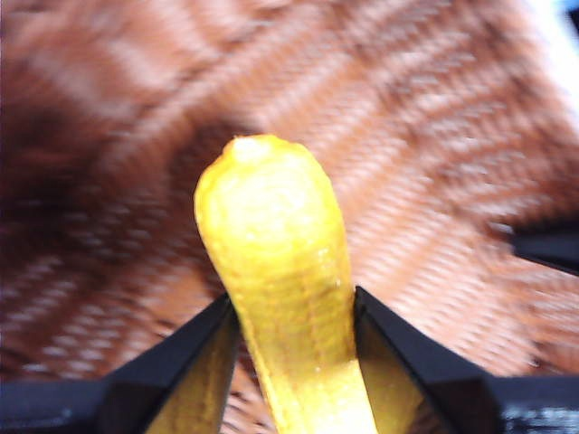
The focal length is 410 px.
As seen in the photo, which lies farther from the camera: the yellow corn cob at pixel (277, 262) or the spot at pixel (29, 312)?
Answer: spot at pixel (29, 312)
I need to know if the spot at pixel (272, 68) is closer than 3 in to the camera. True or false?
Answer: false
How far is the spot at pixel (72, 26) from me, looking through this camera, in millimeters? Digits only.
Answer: 139
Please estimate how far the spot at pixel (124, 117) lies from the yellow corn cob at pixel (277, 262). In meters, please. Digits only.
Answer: 0.082
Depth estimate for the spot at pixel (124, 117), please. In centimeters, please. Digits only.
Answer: 15.3
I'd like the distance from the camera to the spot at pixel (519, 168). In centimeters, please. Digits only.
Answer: 16.6
